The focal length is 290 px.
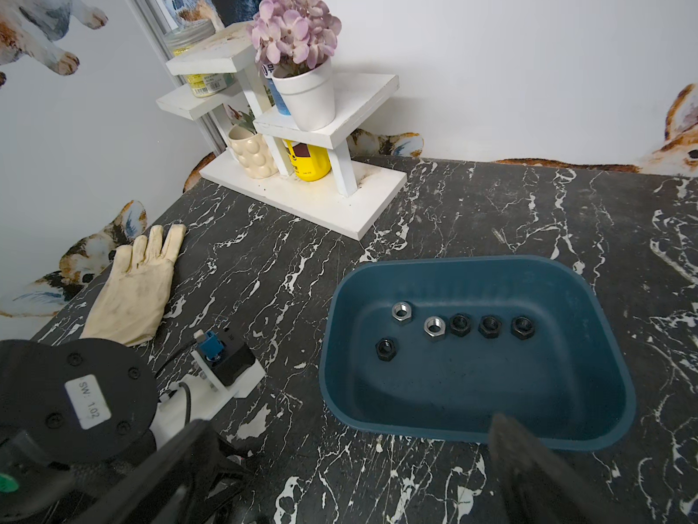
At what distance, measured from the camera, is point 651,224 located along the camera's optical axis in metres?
0.356

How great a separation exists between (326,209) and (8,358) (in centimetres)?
39.9

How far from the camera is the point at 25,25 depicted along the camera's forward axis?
486mm

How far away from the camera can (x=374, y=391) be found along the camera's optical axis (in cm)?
31.0

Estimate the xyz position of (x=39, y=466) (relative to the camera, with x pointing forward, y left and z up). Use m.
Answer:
(0.147, 0.155, -0.095)

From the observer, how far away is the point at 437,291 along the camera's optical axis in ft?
1.136

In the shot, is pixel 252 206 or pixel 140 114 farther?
pixel 140 114

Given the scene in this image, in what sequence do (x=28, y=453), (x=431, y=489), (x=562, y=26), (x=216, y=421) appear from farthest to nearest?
(x=562, y=26) > (x=216, y=421) > (x=431, y=489) > (x=28, y=453)

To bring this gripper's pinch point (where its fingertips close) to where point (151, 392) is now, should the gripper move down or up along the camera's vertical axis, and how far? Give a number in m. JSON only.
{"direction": "down", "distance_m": 0.024}

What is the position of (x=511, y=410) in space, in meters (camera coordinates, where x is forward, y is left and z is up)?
(0.271, -0.153, -0.130)

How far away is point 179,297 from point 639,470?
572 mm

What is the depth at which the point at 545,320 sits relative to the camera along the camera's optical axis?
0.311 metres

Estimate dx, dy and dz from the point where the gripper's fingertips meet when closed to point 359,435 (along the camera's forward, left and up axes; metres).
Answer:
(0.197, -0.009, -0.110)

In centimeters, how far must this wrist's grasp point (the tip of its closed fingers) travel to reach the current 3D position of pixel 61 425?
15.5

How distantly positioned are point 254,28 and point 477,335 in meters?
0.376

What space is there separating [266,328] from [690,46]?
1.944 ft

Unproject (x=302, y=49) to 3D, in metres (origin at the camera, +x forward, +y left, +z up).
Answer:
(0.281, 0.044, 0.188)

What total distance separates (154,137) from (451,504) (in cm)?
82.5

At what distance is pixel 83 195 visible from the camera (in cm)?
59.2

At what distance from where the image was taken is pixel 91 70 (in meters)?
0.565

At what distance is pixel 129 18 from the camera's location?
59.8 cm

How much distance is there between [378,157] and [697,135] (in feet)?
1.468

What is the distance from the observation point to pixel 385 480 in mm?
264

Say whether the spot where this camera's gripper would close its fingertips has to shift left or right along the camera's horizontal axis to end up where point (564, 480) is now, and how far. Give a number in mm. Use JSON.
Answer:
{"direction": "right", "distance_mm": 48}

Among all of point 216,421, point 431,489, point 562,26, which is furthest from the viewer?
point 562,26

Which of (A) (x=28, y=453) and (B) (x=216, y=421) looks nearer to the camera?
(A) (x=28, y=453)

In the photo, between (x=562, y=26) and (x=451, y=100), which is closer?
(x=562, y=26)
